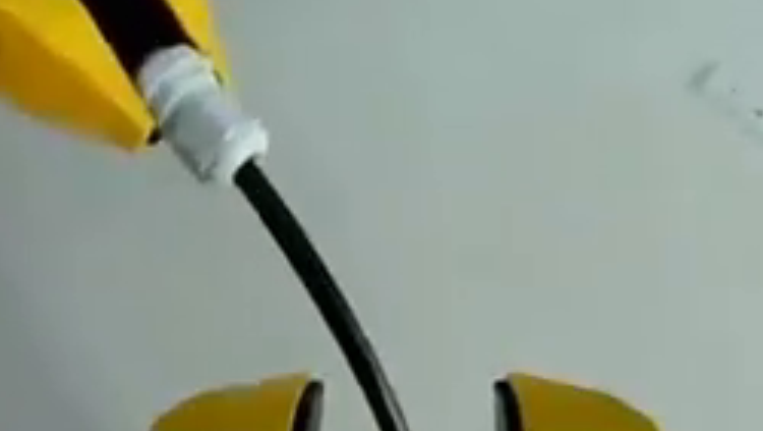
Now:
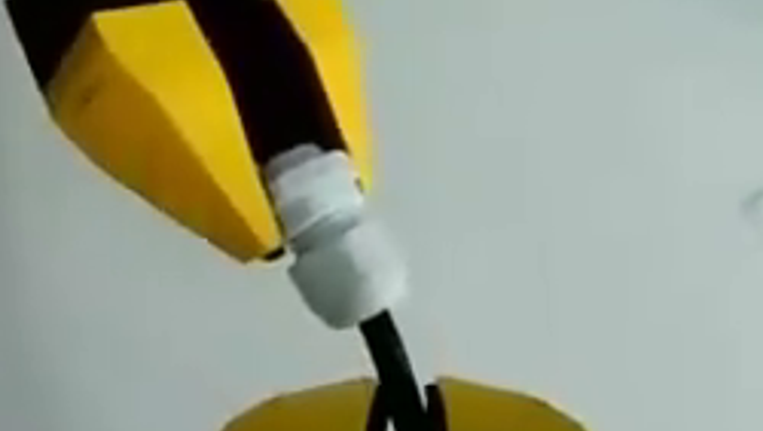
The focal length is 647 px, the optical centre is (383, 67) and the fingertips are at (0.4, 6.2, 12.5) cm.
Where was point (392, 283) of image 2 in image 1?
[251, 136]
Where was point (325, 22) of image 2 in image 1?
out of view
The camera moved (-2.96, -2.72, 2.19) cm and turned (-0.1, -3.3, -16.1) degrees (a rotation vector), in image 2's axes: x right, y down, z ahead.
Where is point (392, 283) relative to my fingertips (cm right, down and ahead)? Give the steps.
Same point in image 1: (251, 136)
Lens distortion: small
Without the rotation = (251, 136) rotated by (0.1, 3.3, 16.1) degrees = (275, 100)
Shift in y = 100 − 283 = -183 px
Pixels from centre = 100 − 67 = 33 px
Depth = (focal length × move down − pixels from centre × move ahead) ÷ shift = (647 × (-2.72) − 33 × 2.19) ÷ (-183) = (-1759.84 − 72.27) ÷ (-183) = -1832.11 ÷ (-183) = 10.0 cm
Right of the camera ≈ 0.2 cm
Down from the camera ≈ 3.5 cm
From the fingertips = (right, down, depth) − fingertips = (0.2, 3.5, 10.0) − (0.4, 6.2, 12.5) = (-0.2, -2.7, -2.5) cm
Between the fingers? no
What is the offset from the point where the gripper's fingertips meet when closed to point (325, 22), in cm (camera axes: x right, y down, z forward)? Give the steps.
Same point in image 1: out of view, so can't triangulate
Depth ≈ 13.3 cm
Right of the camera = (x − centre x) × depth ÷ focal length = (325 − 383) × 13.3 ÷ 647 = -1.2 cm
Down from the camera = (y − centre y) × depth ÷ focal length = (22 − 67) × 13.3 ÷ 647 = -0.9 cm
From the fingertips = (right, down, depth) − fingertips = (-1.2, -0.9, 13.3) − (0.4, 6.2, 12.5) = (-1.6, -7.1, 0.8) cm
Between the fingers? no
